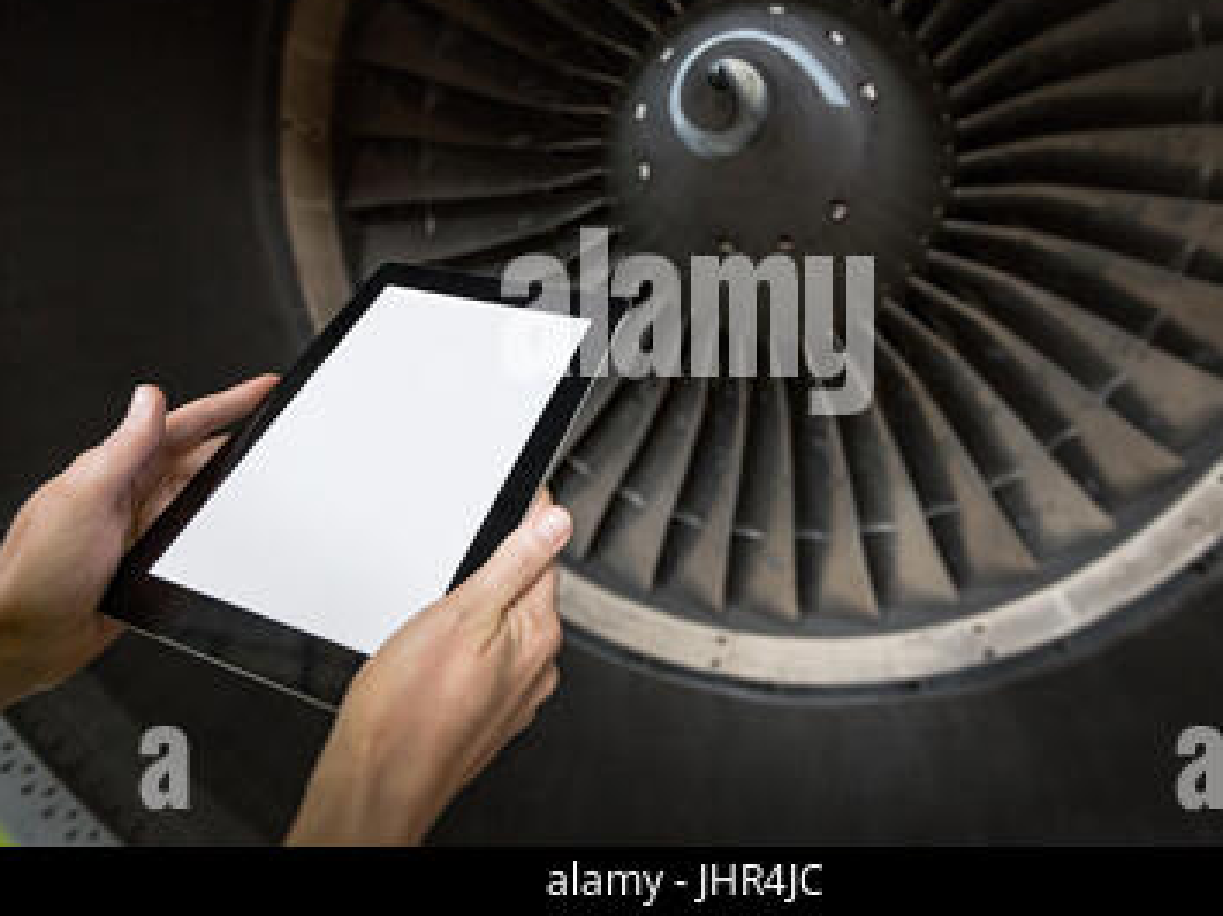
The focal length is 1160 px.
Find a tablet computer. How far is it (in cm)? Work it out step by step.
Location: (367, 478)
Endpoints: (174, 644), (575, 292)
Size in the image = √((575 - 174)² + (644 - 292)²) = 534 px
Actual size ≈ 25.0 cm
Distance from the camera = focal length · actual size / size in the image = 1160 · 25.0 / 534 = 54.3 cm
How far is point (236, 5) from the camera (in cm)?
75.4
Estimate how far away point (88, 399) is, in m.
0.704
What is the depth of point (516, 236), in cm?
80.6
